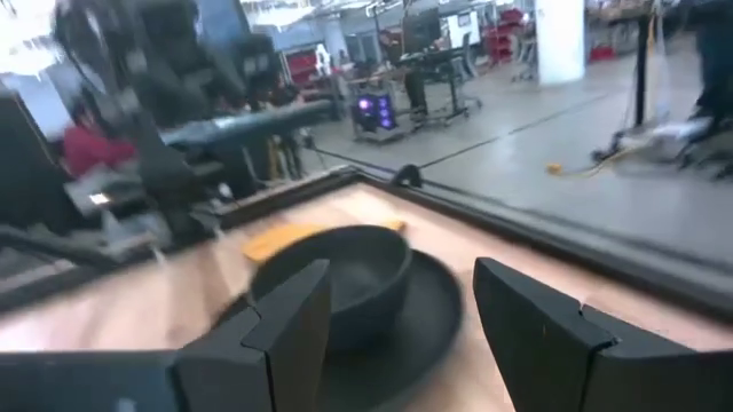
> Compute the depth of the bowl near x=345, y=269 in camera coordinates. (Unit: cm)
About 40.9 centimetres.
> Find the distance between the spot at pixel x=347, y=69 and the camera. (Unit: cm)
About 478.1 centimetres.
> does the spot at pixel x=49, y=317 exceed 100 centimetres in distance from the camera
No.
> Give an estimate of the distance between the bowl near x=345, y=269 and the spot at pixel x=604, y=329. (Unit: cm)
About 35.5 centimetres.
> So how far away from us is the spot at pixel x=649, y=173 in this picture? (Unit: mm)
About 2268 millimetres.
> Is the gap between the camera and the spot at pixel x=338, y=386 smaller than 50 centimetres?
Yes.
